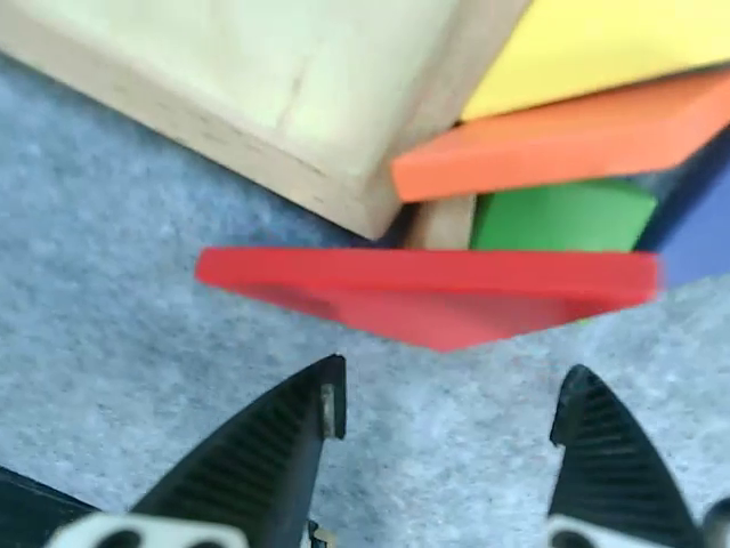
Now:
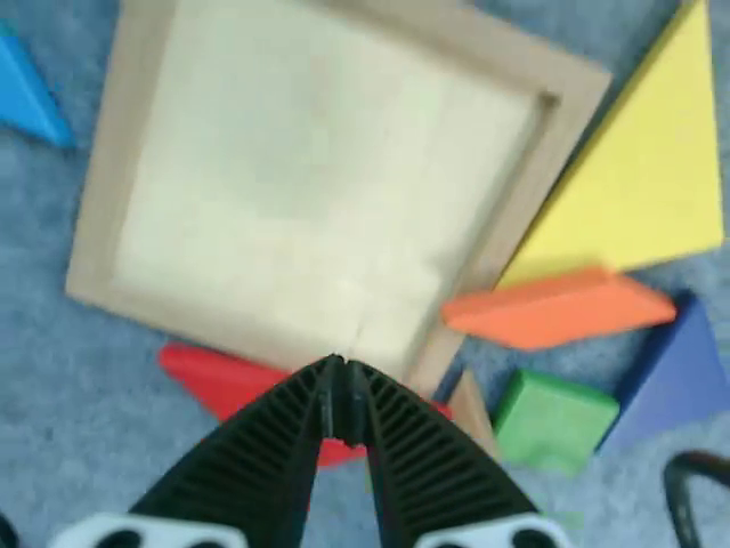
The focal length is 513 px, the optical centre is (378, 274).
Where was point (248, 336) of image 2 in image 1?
[120, 57]
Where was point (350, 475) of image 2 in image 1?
[287, 310]
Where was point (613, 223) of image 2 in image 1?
out of view
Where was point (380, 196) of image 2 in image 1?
out of view
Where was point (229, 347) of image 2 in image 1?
[92, 76]
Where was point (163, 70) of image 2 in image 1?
out of view
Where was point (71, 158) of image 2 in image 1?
out of view
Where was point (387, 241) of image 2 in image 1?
out of view
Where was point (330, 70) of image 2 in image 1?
out of view
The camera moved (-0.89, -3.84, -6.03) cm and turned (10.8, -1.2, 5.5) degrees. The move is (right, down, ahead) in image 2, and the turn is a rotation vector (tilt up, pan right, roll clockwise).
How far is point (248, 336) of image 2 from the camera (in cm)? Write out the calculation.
Match in image 1: (120, 57)
Lens distortion: small
Without the rotation = (120, 57) rotated by (-10.8, 1.2, -5.5) degrees = (133, 188)
Parallax in y = 188 - 336 = -148 px
Pixels from centre = 188 - 274 = -86 px
Depth = (focal length * move down - pixels from centre * move ahead) / parallax = (513 * (-3.84) - (-86) * (-6.03)) / (-148) = (-1969.92 - 518.58) / (-148) = -2488.5 / (-148) = 16.8 cm
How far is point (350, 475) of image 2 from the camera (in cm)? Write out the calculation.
Match in image 1: (287, 310)
Lens distortion: small
Without the rotation = (287, 310) rotated by (-10.8, 1.2, -5.5) degrees = (304, 418)
Parallax in y = 418 - 475 = -57 px
Pixels from centre = 418 - 274 = 144 px
Depth = (focal length * move down - pixels from centre * move ahead) / parallax = (513 * (-3.84) - 144 * (-6.03)) / (-57) = (-1969.92 - (-868.32)) / (-57) = -1101.6 / (-57) = 19.3 cm
